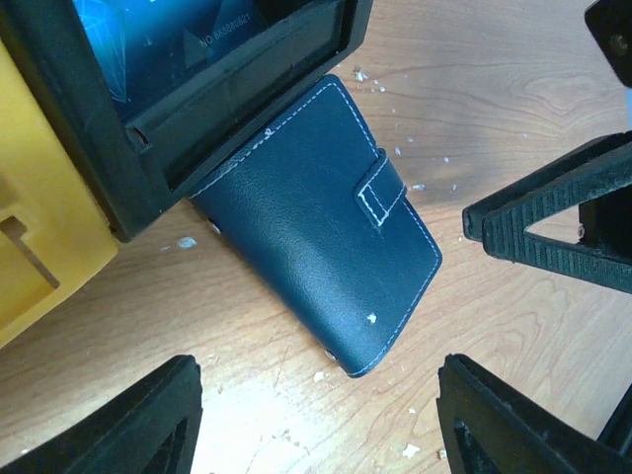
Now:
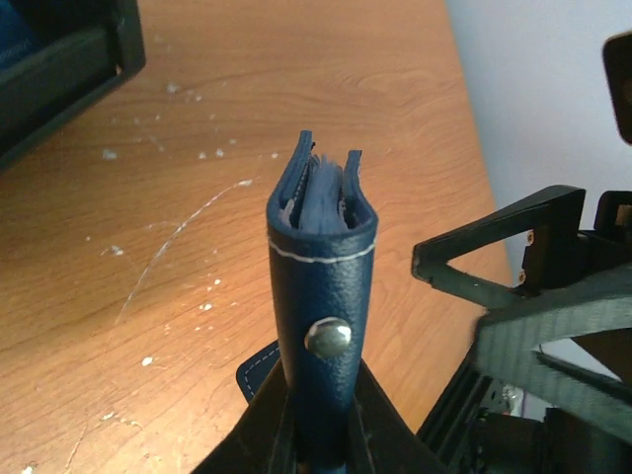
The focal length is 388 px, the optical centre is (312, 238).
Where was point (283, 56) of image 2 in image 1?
[460, 51]
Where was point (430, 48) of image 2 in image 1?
[594, 53]
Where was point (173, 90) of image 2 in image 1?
[361, 78]
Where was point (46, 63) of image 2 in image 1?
[293, 30]
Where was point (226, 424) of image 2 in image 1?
[384, 458]
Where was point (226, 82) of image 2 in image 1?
[408, 74]
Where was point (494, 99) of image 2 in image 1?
out of view
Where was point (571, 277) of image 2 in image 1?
out of view
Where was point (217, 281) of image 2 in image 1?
hidden
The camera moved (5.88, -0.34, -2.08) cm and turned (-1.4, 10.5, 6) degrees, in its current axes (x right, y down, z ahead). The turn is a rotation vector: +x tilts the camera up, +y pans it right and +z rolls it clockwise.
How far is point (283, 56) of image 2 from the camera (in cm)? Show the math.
Match in image 1: (460, 51)
Lens distortion: small
Without the rotation = (460, 51) rotated by (1.4, -10.5, -6) degrees = (365, 38)
Shift in x = 365 - 283 = 82 px
Pixels from centre = 365 - 312 = 53 px
Depth = (focal length · move right - pixels from centre · move ahead) / shift = (388 · 5.88 - 53 · (-2.08)) / 82 = (2281.44 - (-110.24)) / 82 = 2391.68 / 82 = 29.2 cm
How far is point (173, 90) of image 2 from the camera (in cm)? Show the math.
Match in image 1: (361, 78)
Lens distortion: small
Without the rotation = (361, 78) rotated by (1.4, -10.5, -6) degrees = (272, 67)
Shift in x = 272 - 173 = 99 px
Pixels from centre = 272 - 312 = -40 px
Depth = (focal length · move right - pixels from centre · move ahead) / shift = (388 · 5.88 - (-40) · (-2.08)) / 99 = (2281.44 - 83.2) / 99 = 2198.24 / 99 = 22.2 cm
